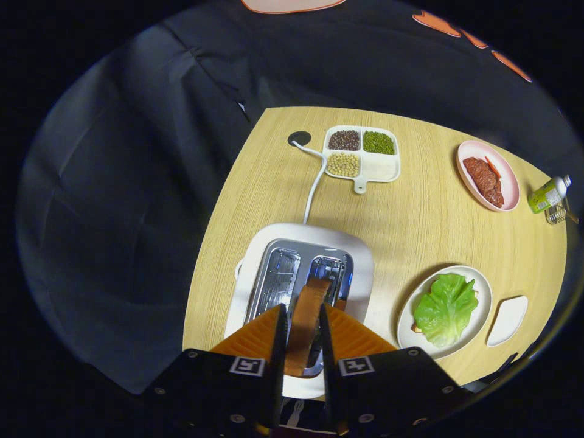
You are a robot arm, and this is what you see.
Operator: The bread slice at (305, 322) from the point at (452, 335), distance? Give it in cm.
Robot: approximately 30.5 centimetres
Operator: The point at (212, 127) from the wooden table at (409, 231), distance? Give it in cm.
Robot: approximately 76.6 centimetres
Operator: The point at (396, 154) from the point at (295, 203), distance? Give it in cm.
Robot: approximately 23.9 centimetres
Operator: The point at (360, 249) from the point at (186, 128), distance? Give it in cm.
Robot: approximately 74.5 centimetres
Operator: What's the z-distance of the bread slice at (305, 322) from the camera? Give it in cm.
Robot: approximately 12.4 centimetres
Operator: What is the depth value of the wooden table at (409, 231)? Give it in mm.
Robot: approximately 307 millimetres
